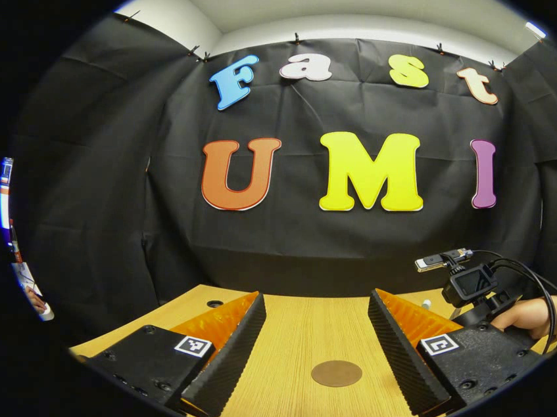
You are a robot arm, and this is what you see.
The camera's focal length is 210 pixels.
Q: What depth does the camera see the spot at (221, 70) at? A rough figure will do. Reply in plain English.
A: Depth: 76 centimeters.
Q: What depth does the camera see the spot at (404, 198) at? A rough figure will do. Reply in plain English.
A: Depth: 58 centimeters.
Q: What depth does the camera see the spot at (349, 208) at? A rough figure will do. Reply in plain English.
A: Depth: 62 centimeters.
